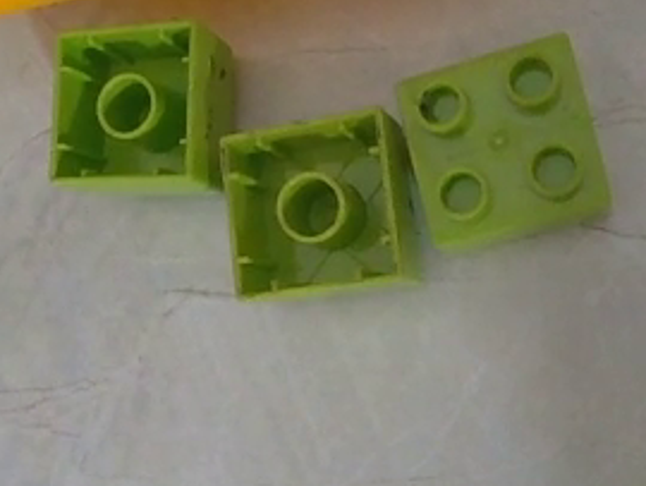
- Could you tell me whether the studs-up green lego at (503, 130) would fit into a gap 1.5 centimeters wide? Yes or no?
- no
